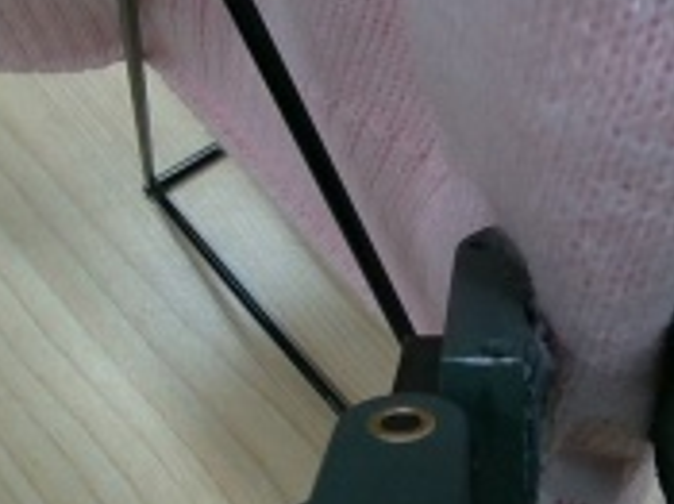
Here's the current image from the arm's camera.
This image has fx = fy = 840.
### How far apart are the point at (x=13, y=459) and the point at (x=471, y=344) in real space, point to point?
Roughly 200 mm.

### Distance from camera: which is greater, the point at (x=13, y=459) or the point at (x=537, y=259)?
The point at (x=13, y=459).

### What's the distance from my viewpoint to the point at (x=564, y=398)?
Roughly 95 mm.

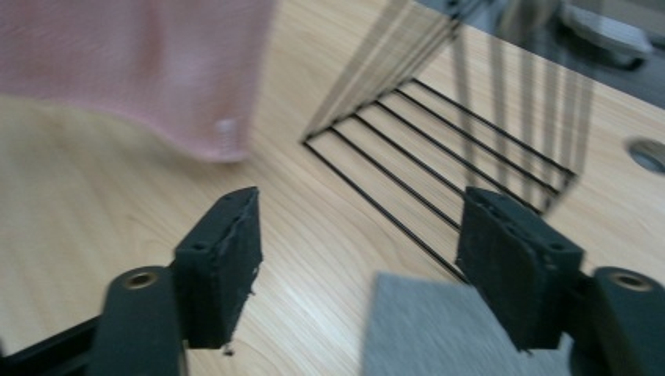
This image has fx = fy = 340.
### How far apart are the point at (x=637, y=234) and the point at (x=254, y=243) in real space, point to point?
Roughly 315 mm.

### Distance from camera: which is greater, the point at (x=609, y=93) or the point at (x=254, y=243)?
The point at (x=609, y=93).

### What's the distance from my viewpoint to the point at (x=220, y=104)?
Roughly 246 mm.

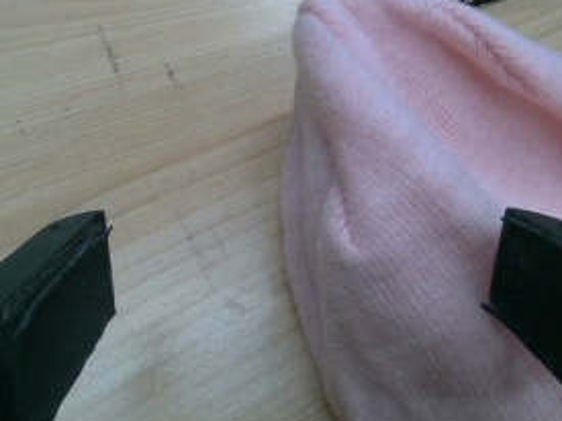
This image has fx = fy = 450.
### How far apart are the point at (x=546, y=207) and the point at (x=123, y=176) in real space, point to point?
Roughly 138 mm.

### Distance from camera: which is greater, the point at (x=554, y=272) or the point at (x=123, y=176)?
The point at (x=123, y=176).

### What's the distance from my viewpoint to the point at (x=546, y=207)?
Roughly 127 mm.

